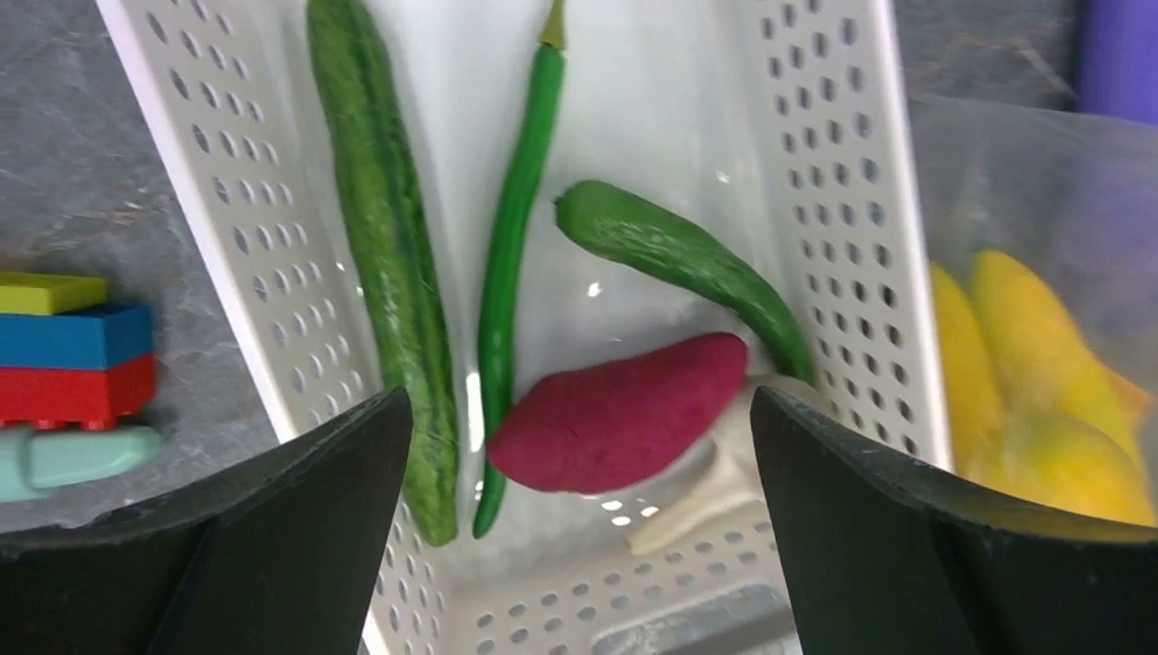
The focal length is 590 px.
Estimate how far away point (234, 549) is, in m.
0.075
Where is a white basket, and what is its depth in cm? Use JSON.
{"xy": [733, 98], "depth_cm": 25.1}
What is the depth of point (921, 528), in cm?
7.5
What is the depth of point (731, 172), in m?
0.257
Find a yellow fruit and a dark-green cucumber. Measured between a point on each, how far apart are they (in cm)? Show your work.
Yellow fruit: at (1050, 374), depth ≈ 24.0 cm
Dark-green cucumber: at (376, 173), depth ≈ 20.6 cm
Difference across the image ≈ 27.4 cm
Depth difference = 24.0 − 20.6 = 3.4 cm
Total distance = √(difference across the image² + depth difference²) = √(27.4² + 3.4²) = 27.6 cm
